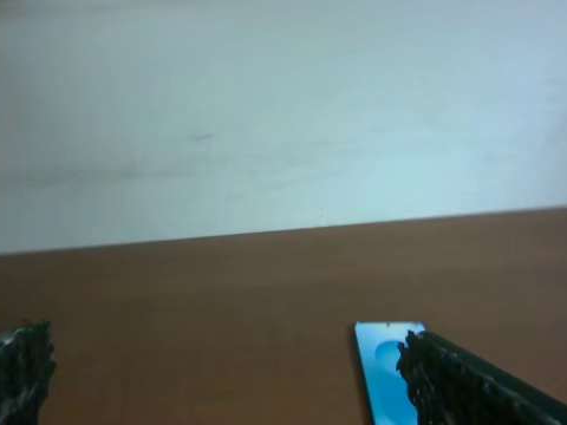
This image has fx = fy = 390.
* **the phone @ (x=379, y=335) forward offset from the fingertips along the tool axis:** 9 in
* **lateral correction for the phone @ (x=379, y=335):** right
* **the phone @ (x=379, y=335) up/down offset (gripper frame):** down: 9 in
